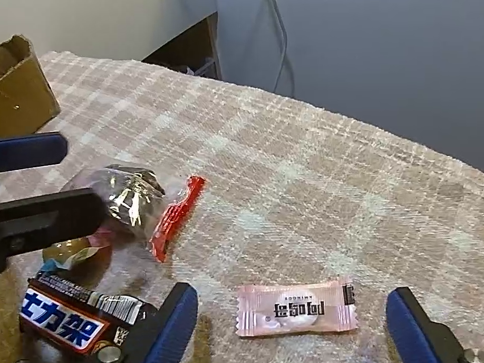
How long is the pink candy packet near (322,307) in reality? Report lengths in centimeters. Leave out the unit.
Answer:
4.9
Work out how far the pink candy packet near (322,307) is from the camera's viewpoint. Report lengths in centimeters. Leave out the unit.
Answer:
12.7
